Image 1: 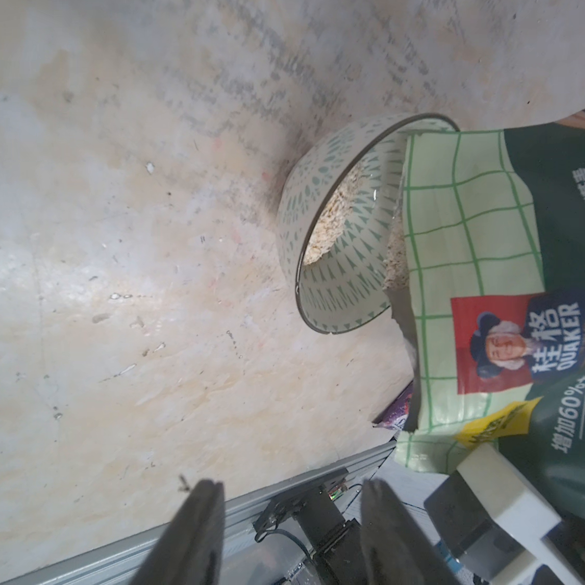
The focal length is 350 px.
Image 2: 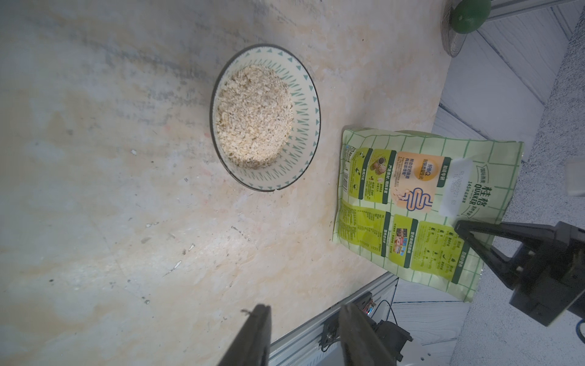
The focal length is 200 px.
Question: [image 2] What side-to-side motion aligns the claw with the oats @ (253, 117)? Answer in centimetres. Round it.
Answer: left: 4

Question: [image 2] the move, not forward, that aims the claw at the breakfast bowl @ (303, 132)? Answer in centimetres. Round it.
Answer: right: 1 and up: 4

